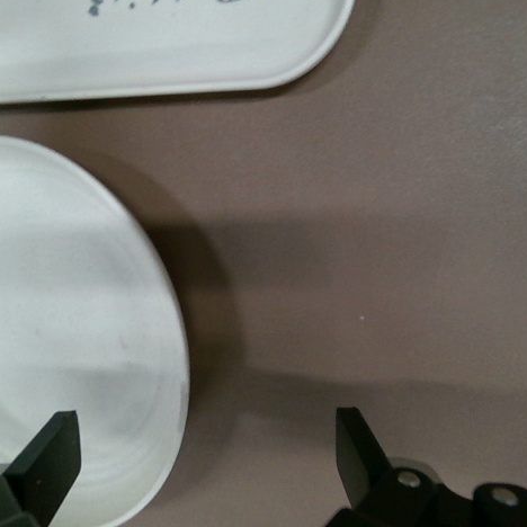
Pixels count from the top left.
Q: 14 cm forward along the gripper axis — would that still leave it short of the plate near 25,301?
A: Nope.
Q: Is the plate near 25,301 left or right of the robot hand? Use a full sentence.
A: The lateral correction needed for the plate near 25,301 is to the left.
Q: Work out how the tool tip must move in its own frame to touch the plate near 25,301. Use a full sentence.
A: The hand-frame displacement from the fingertips to the plate near 25,301 is 9.5 cm left, 3.2 cm up and 5.8 cm forward.
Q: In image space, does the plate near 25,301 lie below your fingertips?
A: Nope.
